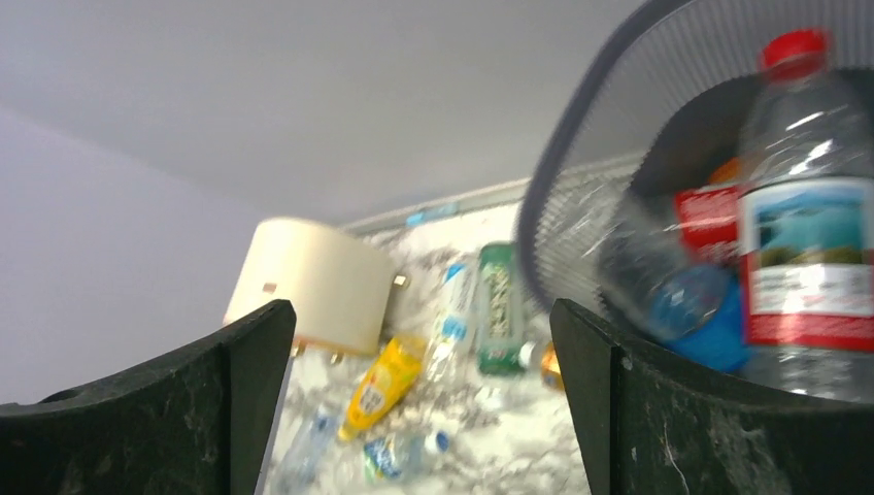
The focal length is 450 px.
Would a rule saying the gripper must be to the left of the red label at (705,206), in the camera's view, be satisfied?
Yes
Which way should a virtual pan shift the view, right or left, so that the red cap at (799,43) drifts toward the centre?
Right
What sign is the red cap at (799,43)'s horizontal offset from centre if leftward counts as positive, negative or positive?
Negative
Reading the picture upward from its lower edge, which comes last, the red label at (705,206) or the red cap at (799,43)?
The red cap
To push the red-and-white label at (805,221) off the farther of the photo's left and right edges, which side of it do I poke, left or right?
Right
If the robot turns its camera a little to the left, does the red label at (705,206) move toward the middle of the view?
No
